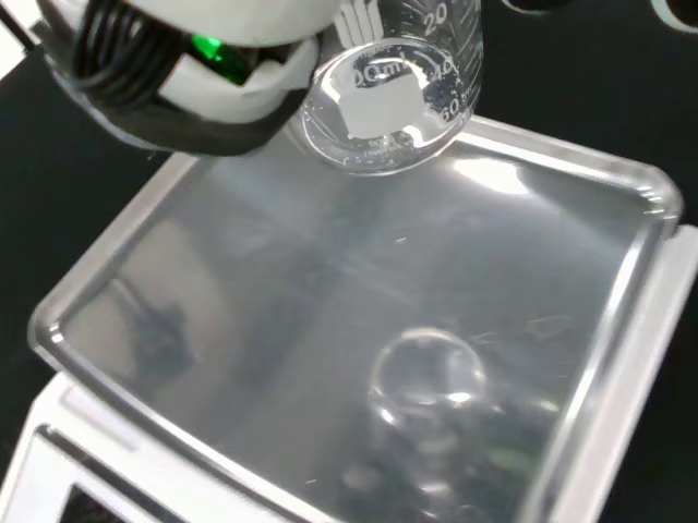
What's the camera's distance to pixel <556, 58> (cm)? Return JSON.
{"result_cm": 29.2}

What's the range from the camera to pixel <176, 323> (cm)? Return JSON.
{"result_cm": 23.9}

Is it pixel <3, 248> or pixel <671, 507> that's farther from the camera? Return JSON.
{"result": "pixel <3, 248>"}

